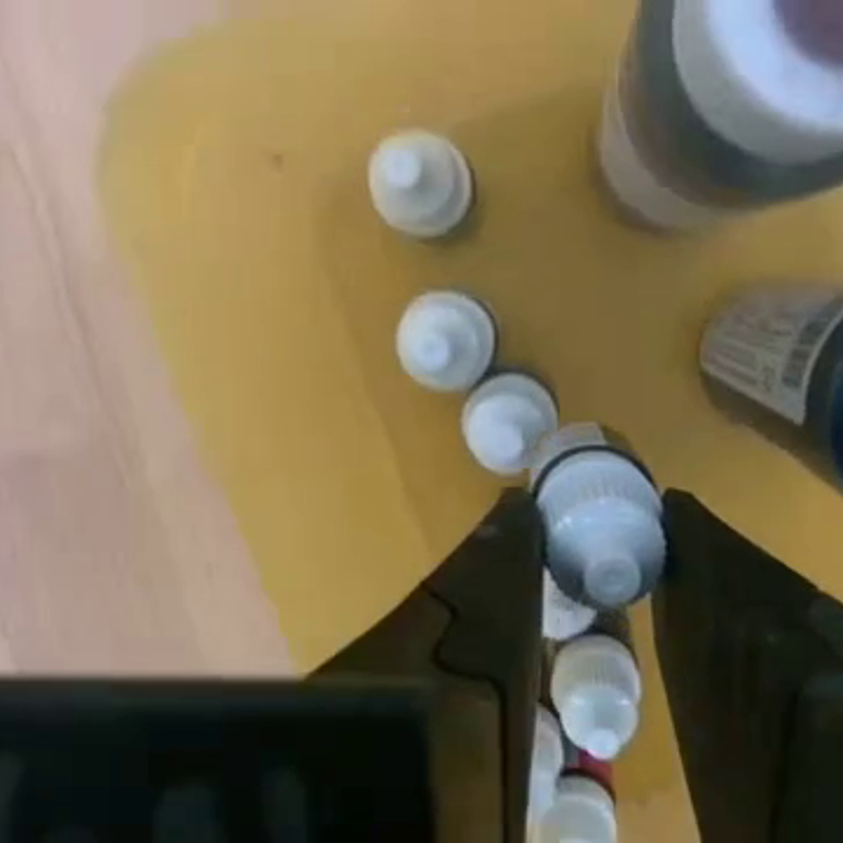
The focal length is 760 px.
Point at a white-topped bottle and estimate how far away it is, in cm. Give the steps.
Pixel: (446, 329)
Edges: (396, 340), (495, 340)
Size in the image = 495 - 396 = 99 px
Actual size ≈ 1.8 cm
Distance = focal length · actual size / size in the image = 760 · 1.8 / 99 = 13.8 cm
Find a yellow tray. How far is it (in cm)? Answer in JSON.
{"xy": [254, 113], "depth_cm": 16.9}
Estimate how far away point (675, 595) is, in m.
0.09
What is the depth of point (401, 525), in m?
0.18
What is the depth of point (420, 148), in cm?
12.3
